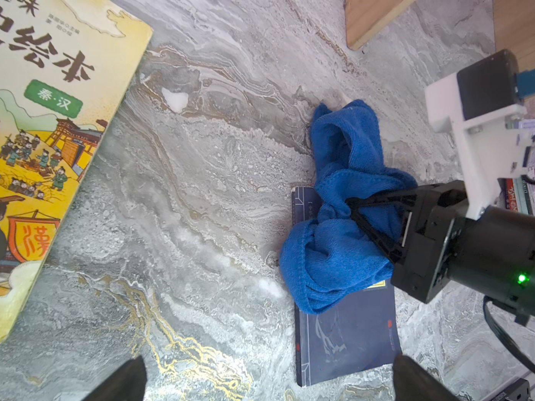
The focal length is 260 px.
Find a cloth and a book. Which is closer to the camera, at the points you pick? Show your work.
Cloth: pixel (334, 262), depth ≈ 22.2 cm
Book: pixel (19, 72), depth ≈ 17.0 cm
Compare the depths: 17.0 < 22.2
Closer to the camera: book
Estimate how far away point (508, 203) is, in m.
0.469
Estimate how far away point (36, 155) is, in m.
0.171
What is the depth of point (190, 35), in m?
0.224
